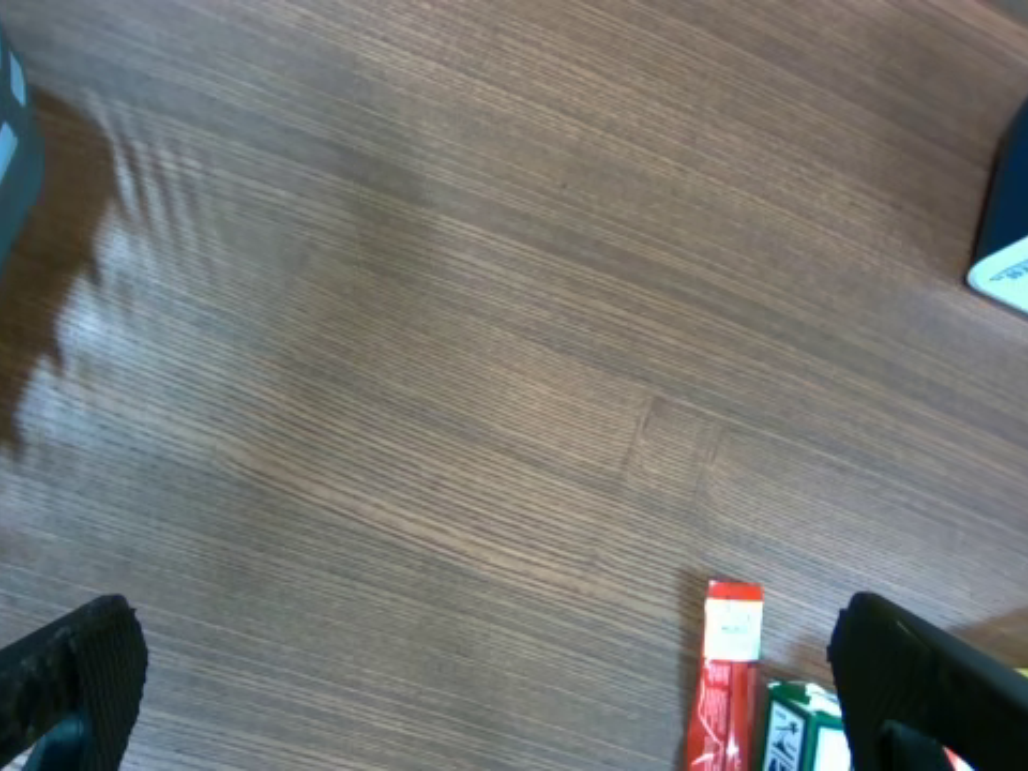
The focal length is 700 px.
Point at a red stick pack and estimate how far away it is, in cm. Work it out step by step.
Location: (727, 692)
Edge pixels: (699, 675), (756, 680)
Size in pixels = √((756 − 699)² + (680 − 675)²) = 57 px
True size ≈ 2.6 cm
Depth = focal length × true size ÷ size in pixels = 700 × 2.6 ÷ 57 = 31.9 cm
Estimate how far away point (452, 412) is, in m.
0.30
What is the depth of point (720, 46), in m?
0.35
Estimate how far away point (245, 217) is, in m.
0.30
